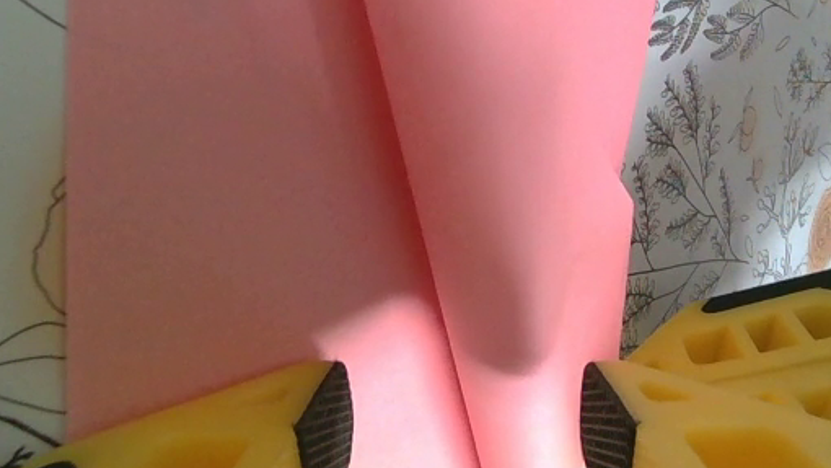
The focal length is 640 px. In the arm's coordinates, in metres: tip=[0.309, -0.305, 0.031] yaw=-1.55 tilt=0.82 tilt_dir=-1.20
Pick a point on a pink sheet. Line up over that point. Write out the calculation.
Pink sheet: at (248, 217)
Going straight down, the gripper lands at: (398, 352)
Error right in the image ≈ -0.023 m
Error up in the image ≈ 0.028 m
Image right, in the arm's axes = (cos(yaw), sin(yaw)) = (cos(-1.55), sin(-1.55)) = (0.021, -1.000)
Image up, in the arm's axes = (-sin(yaw), cos(yaw)) = (1.000, 0.021)
Move = error right × image right + error up × image up = -0.023 × (0.021, -1.000) + 0.028 × (1.000, 0.021) = (0.028, 0.024) m
Target = tip + move = (0.309, -0.305) + (0.028, 0.024) = (0.337, -0.281) m
Distance to move = √(0.028² + 0.024²) = 0.037 m
Lined up before the move (within 0.02 m)? 0.037 ≥ 0.02, so no
